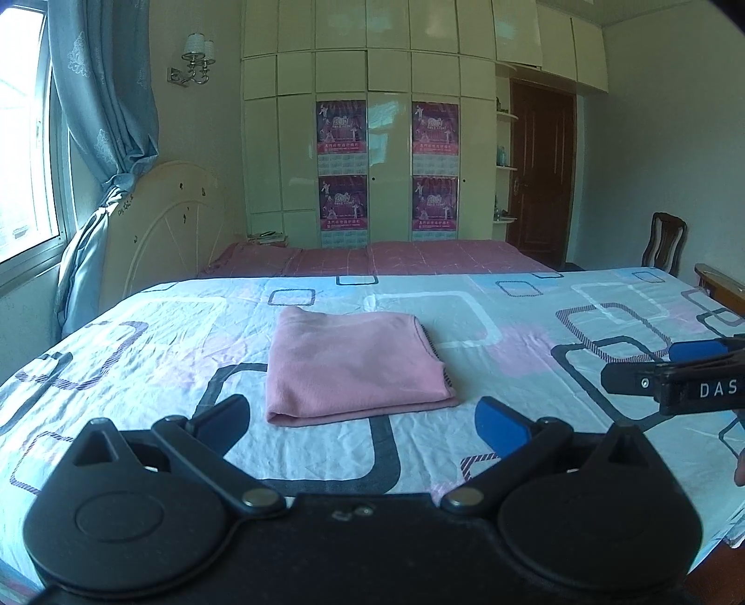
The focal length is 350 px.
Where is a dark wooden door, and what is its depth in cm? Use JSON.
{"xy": [542, 171], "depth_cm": 302.7}
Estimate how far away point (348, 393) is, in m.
0.42
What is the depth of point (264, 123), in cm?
232.2
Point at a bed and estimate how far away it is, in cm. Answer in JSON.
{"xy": [512, 326], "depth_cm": 64.4}
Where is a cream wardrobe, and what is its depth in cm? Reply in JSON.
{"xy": [372, 139], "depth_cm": 245.9}
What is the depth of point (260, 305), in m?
0.73
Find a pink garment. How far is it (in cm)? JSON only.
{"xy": [355, 366], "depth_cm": 46.7}
